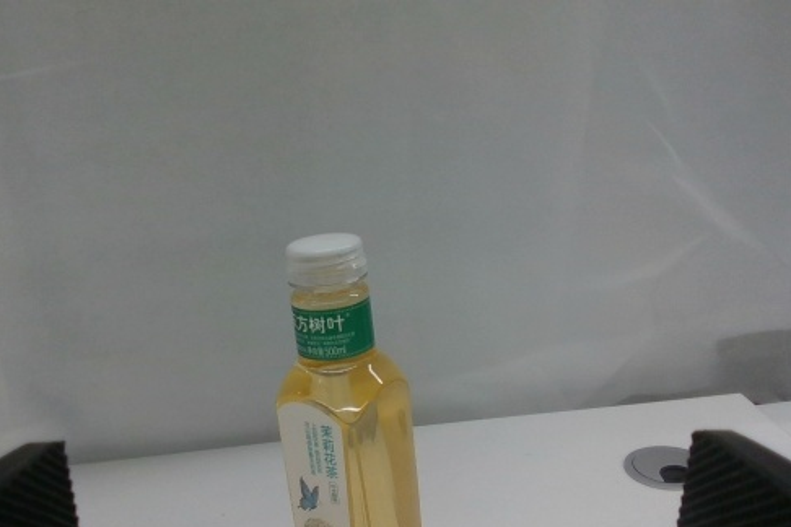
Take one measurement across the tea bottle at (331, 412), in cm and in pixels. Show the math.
Physical size ≈ 7.1 cm
Opposite edges: (276, 417), (411, 406)
Apparent size = sqrt((411 - 276)^2 + (417 - 406)^2) = 135 px
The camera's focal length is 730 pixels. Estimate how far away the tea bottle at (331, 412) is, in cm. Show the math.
Distance = focal length * physical size / apparent size = 730 * 7.1 / 135 = 38.4 cm
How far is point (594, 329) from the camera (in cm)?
61.9
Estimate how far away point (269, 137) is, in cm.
54.8
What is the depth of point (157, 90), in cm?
53.5
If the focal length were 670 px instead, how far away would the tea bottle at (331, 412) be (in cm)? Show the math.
Distance = focal length * physical size / apparent size = 670 * 7.1 / 135 = 35.2 cm
